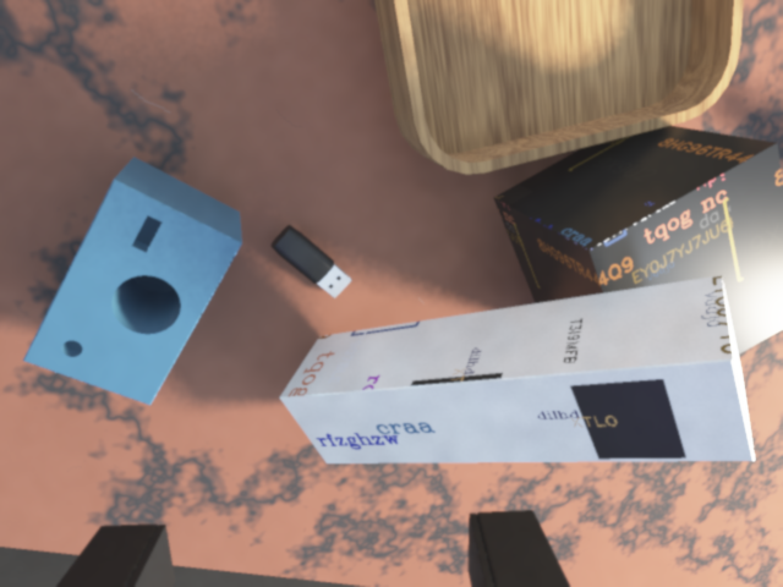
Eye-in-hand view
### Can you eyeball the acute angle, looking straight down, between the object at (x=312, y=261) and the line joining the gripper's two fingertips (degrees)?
47

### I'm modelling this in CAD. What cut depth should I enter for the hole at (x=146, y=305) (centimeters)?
4.1

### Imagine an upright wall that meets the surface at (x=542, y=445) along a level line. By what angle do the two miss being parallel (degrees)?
52

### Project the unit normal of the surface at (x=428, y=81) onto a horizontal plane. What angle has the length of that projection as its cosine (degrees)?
90

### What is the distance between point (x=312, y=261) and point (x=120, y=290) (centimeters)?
7.9

